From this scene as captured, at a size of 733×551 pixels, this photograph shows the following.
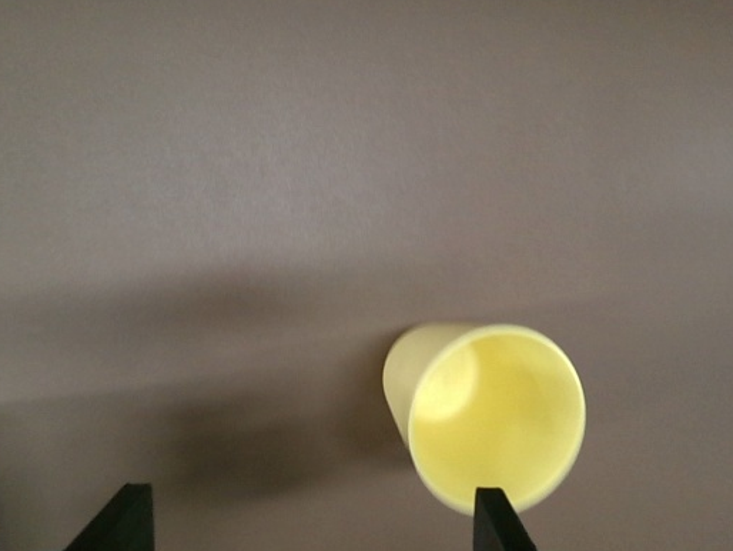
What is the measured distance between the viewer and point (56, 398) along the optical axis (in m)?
0.26

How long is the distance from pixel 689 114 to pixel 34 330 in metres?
0.38

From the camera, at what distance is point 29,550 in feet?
0.86

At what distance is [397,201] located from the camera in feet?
0.96

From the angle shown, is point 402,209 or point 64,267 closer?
point 64,267

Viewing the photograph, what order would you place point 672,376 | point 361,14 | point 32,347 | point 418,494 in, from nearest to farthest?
point 32,347 → point 361,14 → point 418,494 → point 672,376

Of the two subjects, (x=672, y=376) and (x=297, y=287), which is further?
(x=672, y=376)

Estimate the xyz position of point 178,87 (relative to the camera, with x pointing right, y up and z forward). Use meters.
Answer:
(-0.091, 0.091, 0.266)

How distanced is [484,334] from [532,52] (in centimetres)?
17.2

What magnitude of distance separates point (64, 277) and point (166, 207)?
0.191ft

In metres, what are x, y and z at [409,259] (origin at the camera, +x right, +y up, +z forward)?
(0.023, 0.009, 0.297)

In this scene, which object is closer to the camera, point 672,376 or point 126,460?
point 126,460

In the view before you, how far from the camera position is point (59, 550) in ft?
0.87

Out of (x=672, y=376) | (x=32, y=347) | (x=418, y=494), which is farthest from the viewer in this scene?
(x=672, y=376)

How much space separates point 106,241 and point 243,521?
16.0cm

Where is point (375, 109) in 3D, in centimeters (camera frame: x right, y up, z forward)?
(0.5, 8.6, 28.8)

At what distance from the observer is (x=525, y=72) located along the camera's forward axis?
30.6 cm

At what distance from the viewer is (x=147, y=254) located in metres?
0.27

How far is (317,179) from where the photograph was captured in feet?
0.93

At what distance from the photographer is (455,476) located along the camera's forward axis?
25.1 cm

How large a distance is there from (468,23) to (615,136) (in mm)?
106

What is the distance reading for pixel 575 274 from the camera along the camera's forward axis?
32.0 cm

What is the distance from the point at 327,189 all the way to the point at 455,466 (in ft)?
0.49
